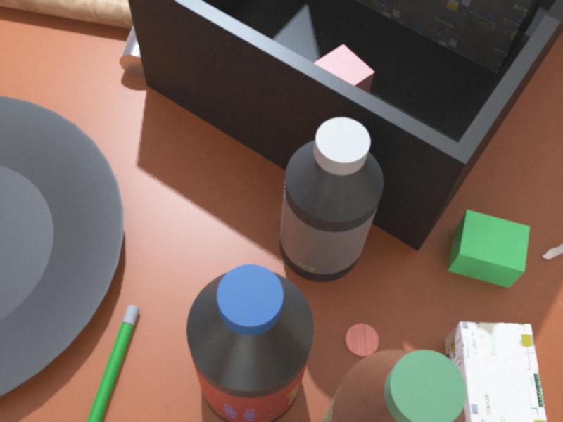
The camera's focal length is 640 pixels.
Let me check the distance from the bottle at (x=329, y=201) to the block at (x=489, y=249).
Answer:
0.141 m
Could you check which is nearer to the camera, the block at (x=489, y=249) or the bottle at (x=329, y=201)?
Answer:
the bottle
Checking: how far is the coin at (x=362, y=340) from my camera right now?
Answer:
0.436 m
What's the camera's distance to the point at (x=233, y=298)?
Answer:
0.288 m
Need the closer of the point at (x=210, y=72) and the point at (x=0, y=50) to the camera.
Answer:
the point at (x=210, y=72)
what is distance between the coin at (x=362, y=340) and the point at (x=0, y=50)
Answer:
0.387 m
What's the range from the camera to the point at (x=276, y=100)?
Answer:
0.435 m
